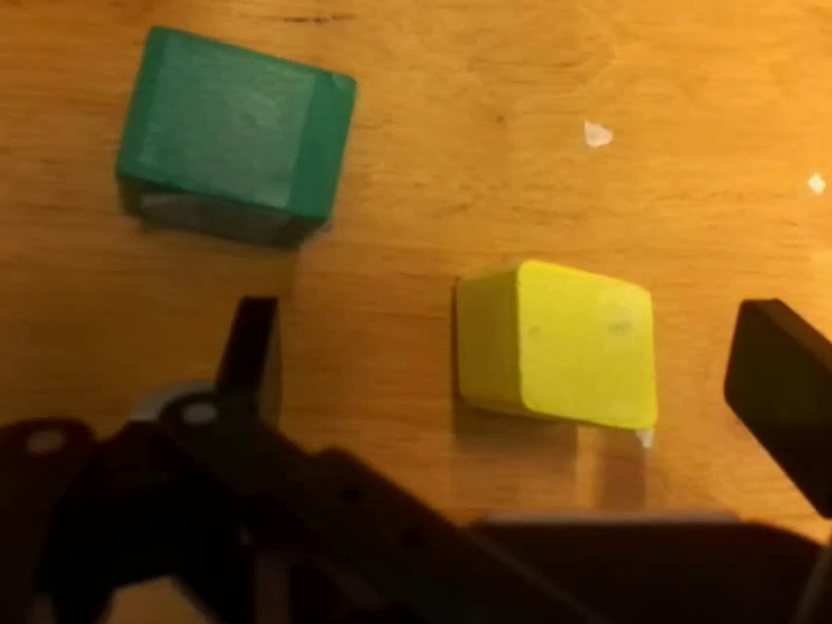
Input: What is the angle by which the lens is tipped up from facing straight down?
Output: approximately 17°
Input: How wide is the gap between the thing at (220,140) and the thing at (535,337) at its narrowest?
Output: approximately 4 cm
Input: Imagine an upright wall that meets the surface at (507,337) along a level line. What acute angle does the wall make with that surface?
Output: approximately 8°
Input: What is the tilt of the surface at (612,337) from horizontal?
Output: approximately 5°
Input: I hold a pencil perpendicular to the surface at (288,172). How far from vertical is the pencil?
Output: approximately 4°
